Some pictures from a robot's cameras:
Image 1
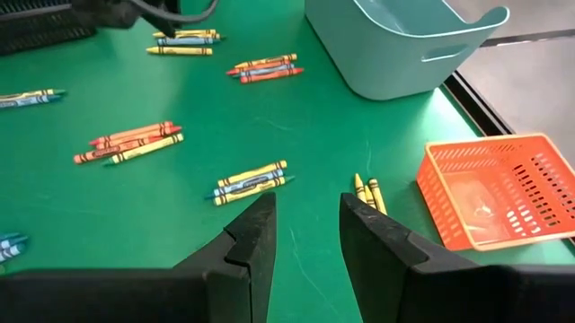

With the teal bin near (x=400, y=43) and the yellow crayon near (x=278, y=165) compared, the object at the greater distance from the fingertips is the teal bin.
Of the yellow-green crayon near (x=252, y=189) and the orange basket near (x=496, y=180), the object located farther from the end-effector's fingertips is the orange basket.
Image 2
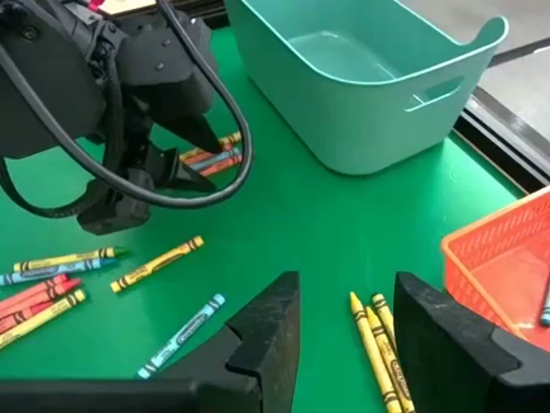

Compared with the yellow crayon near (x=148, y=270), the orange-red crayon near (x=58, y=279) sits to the left in the photo.
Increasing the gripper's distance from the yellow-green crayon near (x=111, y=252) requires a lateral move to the right.
